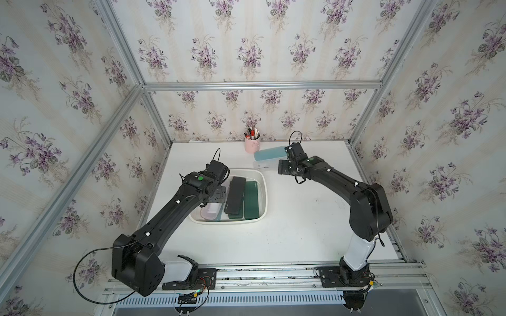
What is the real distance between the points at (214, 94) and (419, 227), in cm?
112.0
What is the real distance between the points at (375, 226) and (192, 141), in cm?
107.7
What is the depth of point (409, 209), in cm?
84.7
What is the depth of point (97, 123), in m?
0.712
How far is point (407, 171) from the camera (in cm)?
86.4
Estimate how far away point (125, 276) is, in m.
0.414
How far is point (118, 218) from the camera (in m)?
0.816
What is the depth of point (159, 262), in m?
0.423
